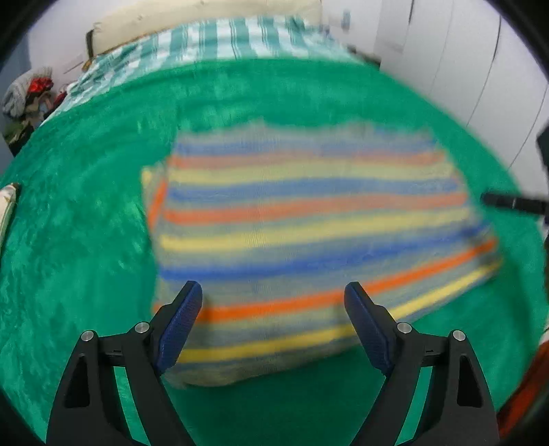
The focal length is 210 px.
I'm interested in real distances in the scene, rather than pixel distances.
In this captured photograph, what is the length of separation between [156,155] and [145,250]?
13.7cm

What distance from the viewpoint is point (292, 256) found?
0.533 feet

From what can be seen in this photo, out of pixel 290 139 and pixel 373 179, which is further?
pixel 290 139

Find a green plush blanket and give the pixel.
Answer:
[85,213]

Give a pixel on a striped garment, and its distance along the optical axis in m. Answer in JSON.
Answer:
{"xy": [308, 223], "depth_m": 0.180}

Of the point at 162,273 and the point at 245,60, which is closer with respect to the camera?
the point at 162,273

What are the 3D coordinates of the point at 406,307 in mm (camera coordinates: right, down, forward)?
(109, 65, 138)

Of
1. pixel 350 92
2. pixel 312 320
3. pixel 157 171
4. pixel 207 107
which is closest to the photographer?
pixel 312 320

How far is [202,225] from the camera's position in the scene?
0.568 feet

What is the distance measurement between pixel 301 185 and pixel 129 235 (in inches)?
6.88

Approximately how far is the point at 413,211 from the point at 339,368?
0.577 ft

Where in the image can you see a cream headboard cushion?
(192, 17)

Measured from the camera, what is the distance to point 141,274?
0.484 feet

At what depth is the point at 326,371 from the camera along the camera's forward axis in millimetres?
116

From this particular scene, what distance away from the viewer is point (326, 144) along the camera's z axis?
0.248m

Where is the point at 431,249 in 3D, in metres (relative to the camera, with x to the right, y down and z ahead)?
(0.161, 0.022, 0.168)

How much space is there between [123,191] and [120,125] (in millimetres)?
215

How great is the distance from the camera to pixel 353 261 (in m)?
0.162

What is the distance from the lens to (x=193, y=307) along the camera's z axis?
0.335 feet

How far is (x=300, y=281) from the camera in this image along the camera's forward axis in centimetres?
15.1
